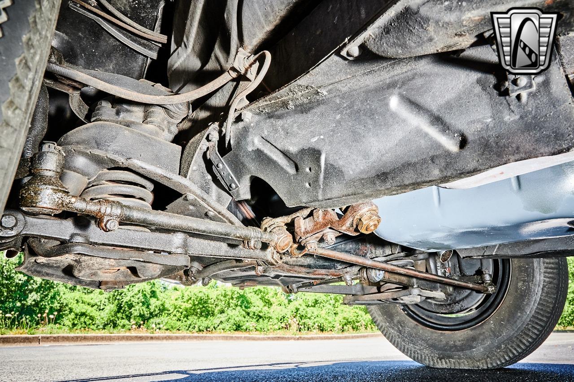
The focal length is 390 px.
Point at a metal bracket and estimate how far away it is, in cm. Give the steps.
Location: (223, 169)
Edges: (209, 145), (232, 193)
Apparent size = √((232 - 209)² + (193 - 145)²) = 53 px
Physical size ≈ 11.2 cm
Distance from the camera = focal length × physical size / apparent size = 390 × 11.2 / 53 = 82.4 cm
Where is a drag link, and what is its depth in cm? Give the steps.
Location: (401, 270)
Edges: (309, 252), (493, 291)
Apparent size = √((493 - 309)² + (291 - 252)²) = 188 px
Physical size ≈ 52.2 cm
Distance from the camera = focal length × physical size / apparent size = 390 × 52.2 / 188 = 108.3 cm
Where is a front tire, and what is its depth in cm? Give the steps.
Location: (493, 330)
Edges: (398, 349), (565, 297)
Apparent size = √((565 - 398)² + (349 - 297)²) = 175 px
Physical size ≈ 59.3 cm
Distance from the camera = focal length × physical size / apparent size = 390 × 59.3 / 175 = 132.2 cm
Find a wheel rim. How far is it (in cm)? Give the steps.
Location: (473, 312)
Edges: (423, 326), (510, 282)
Apparent size = √((510 - 423)² + (326 - 282)²) = 97 px
Physical size ≈ 34.5 cm
Distance from the camera = focal length × physical size / apparent size = 390 × 34.5 / 97 = 138.7 cm
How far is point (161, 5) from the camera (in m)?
0.985
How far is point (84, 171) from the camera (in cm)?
74.1
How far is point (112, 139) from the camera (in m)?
0.745
